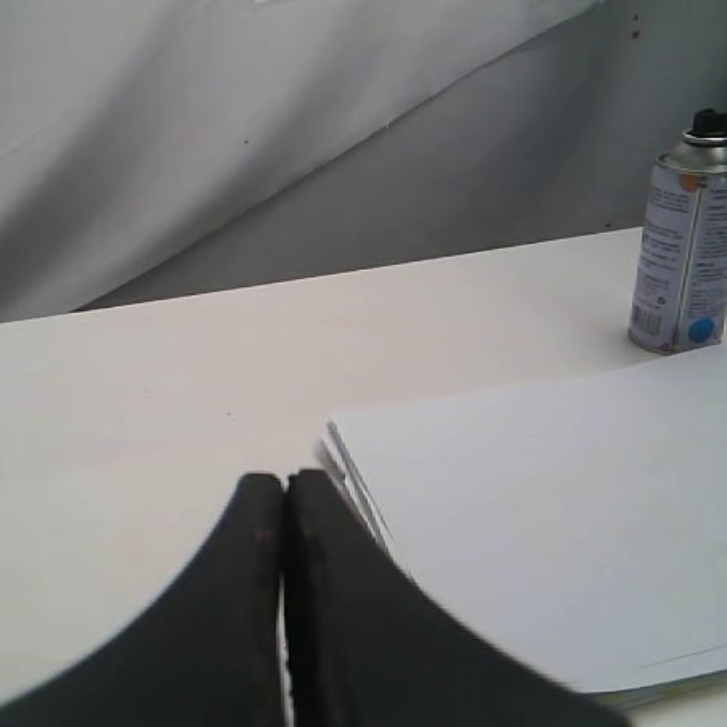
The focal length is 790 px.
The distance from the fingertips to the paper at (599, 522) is 335 mm.
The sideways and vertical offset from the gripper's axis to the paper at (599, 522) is 162 mm right and 154 mm down.
